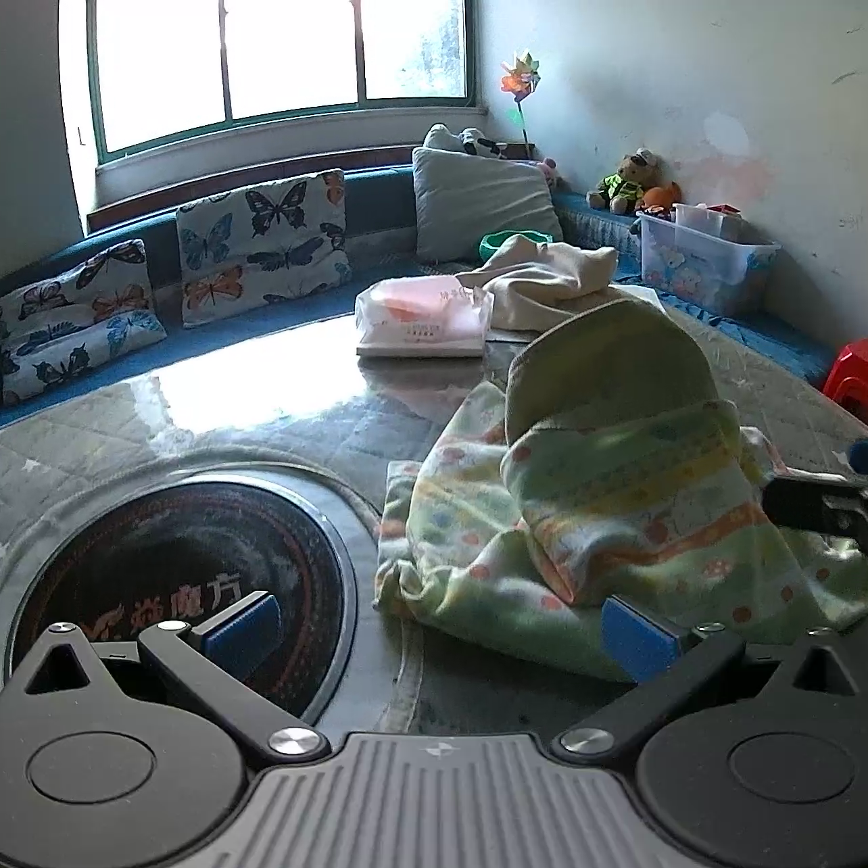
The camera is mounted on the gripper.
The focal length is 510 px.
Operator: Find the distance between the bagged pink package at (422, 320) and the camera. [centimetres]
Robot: ~44.9 centimetres
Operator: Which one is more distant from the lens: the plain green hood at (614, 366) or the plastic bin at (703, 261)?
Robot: The plastic bin
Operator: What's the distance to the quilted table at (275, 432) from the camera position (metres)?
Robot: ~0.381 metres
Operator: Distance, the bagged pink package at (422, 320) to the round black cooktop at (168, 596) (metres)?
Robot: ~0.319 metres
